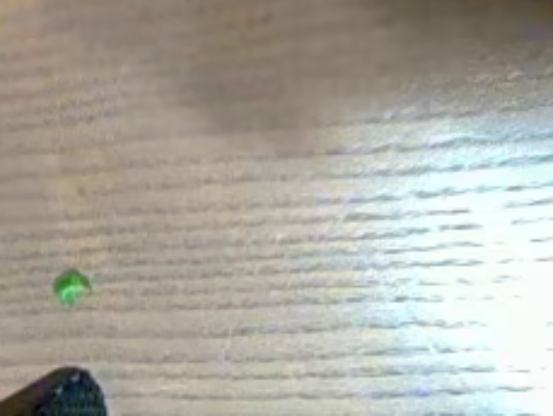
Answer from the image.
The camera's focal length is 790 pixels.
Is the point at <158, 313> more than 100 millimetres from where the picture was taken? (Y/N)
Y

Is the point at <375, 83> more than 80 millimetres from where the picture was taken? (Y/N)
Y

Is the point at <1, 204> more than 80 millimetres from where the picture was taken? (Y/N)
Y

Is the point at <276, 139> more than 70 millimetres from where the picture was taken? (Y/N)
Y

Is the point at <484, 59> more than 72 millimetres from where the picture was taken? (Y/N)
Y

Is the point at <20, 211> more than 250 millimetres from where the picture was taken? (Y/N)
N

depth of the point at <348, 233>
Maybe 140 millimetres.

